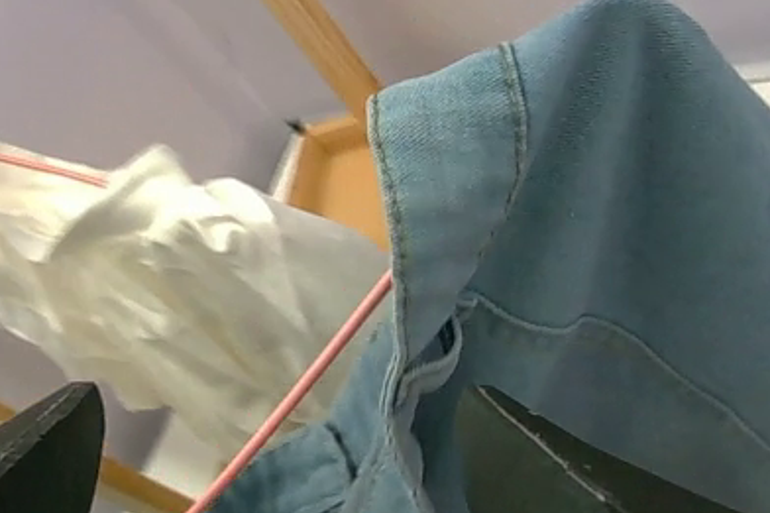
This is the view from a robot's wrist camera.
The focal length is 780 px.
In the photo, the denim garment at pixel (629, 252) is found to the right of the gripper.
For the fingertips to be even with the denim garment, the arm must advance 7.7 centimetres.
